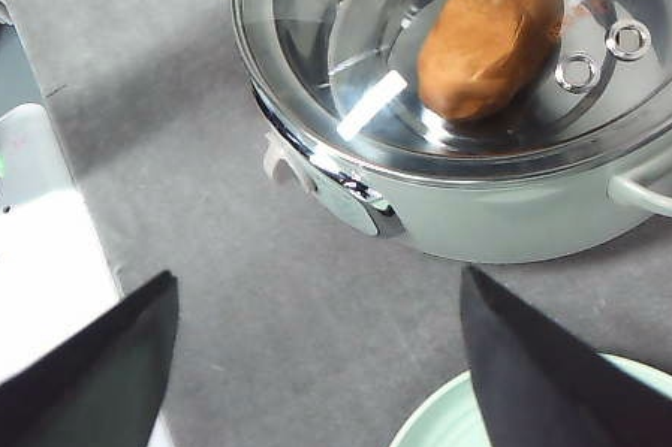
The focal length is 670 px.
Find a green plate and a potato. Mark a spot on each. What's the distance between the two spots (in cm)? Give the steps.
Green plate: pixel (422, 446), depth ≈ 34.2 cm
Potato: pixel (490, 39), depth ≈ 32.7 cm
Gap across the image ≈ 20.5 cm
Depth gap = 34.2 − 32.7 = 1.5 cm
Distance = √(gap across the image² + depth gap²) = √(20.5² + 1.5²) = 20.6 cm
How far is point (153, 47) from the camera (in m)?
0.524
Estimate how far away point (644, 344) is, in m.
0.345
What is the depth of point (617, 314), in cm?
35.5
